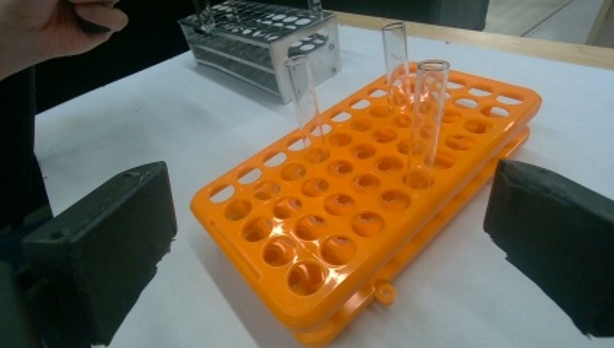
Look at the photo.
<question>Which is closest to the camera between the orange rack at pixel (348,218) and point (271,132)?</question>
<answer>The orange rack at pixel (348,218) is closer.</answer>
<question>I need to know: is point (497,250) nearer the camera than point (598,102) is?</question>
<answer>Yep</answer>
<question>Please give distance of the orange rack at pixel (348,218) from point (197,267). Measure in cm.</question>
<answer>Roughly 12.4 cm.</answer>
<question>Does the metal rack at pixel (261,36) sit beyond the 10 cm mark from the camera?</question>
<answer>Yep</answer>
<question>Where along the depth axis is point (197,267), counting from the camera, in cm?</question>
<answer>I'd estimate 23.0 cm.</answer>
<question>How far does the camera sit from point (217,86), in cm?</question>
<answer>That's 45.4 cm.</answer>
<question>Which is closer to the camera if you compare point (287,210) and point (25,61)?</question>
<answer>Point (287,210) is nearer.</answer>
